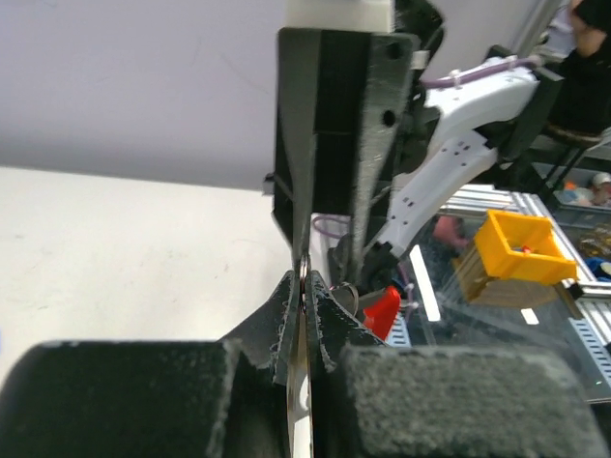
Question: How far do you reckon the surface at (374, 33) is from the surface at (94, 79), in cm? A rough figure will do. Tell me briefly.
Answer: 64 centimeters or so.

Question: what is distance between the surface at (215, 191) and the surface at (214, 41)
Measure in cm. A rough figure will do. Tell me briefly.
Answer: Approximately 27 centimeters.

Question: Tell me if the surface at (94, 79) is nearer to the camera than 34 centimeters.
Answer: No.

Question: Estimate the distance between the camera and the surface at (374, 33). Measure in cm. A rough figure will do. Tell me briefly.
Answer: It's 19 centimeters away.

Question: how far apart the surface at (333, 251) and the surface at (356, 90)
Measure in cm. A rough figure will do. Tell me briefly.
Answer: Best guess: 48 centimeters.

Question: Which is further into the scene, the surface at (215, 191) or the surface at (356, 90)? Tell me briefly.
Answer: The surface at (215, 191), it's more distant.

